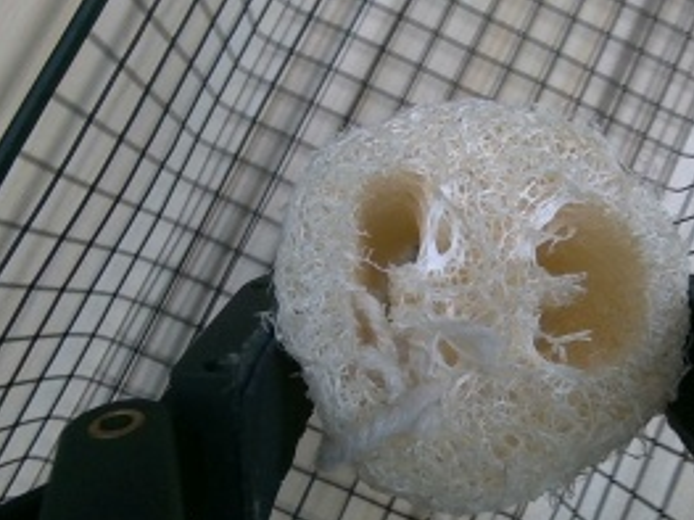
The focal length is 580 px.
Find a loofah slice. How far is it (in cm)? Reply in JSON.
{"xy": [478, 302], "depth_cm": 7.8}
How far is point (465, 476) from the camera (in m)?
0.075
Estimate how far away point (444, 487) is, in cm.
7.5
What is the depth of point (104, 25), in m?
0.177
